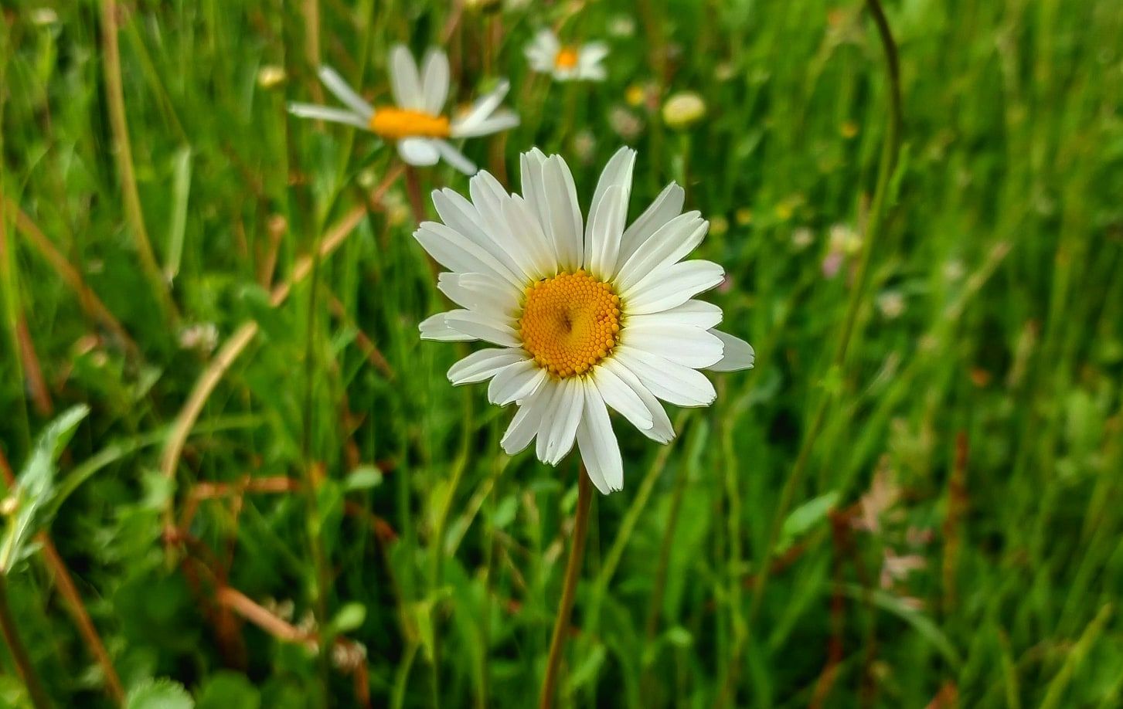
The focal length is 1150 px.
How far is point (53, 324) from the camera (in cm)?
28.4
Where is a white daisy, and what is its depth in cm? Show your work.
Pixel: (579, 307)
Opposite edges: (447, 188), (673, 434)
Span in the image = sqrt((673 - 447)^2 + (434 - 188)^2) = 334 px
Real span ≈ 4.5 cm
Depth = focal length * real span / span in the image = 1150 * 4.5 / 334 = 15.5 cm
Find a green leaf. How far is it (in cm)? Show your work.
Pixel: (178, 212)
Opposite edges: (170, 282), (185, 146)
Span in the image = sqrt((185 - 170)^2 + (282 - 146)^2) = 137 px
Real span ≈ 3.2 cm
Depth = focal length * real span / span in the image = 1150 * 3.2 / 137 = 26.9 cm
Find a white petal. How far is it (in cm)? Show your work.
Pixel: (602, 192)
Opposite edges: (594, 267), (624, 147)
Span in the image = sqrt((624 - 594)^2 + (267 - 147)^2) = 124 px
Real span ≈ 1.7 cm
Depth = focal length * real span / span in the image = 1150 * 1.7 / 124 = 15.8 cm
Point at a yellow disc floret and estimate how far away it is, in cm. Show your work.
Pixel: (570, 322)
Opposite edges: (545, 368), (594, 278)
Span in the image = sqrt((594 - 545)^2 + (368 - 278)^2) = 102 px
Real span ≈ 1.4 cm
Depth = focal length * real span / span in the image = 1150 * 1.4 / 102 = 15.8 cm
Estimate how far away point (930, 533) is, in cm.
26.5
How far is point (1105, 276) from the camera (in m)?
0.36
